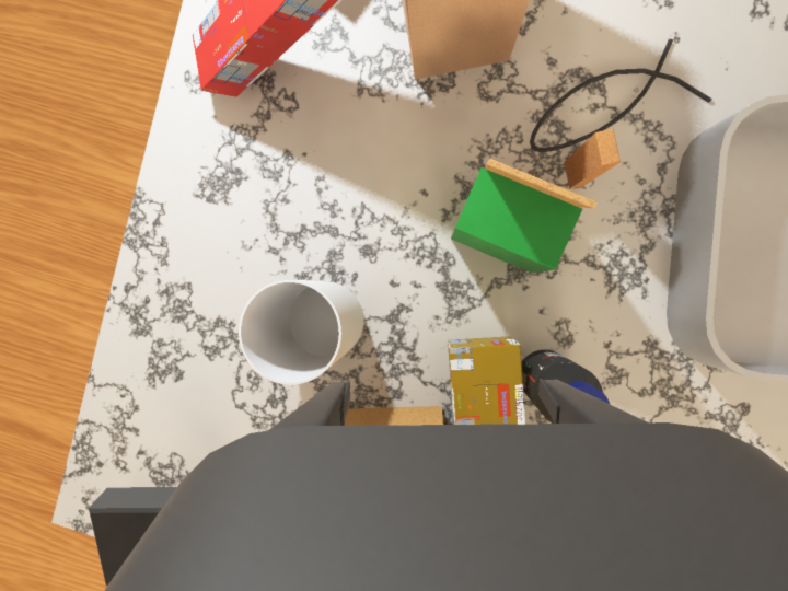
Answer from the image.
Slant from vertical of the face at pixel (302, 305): 90 deg
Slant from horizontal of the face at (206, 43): 41 deg
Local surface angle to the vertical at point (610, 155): 90 deg
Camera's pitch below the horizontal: 85 deg
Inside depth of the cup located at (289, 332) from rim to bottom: 0.103 meters
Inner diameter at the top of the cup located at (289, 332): 0.066 meters
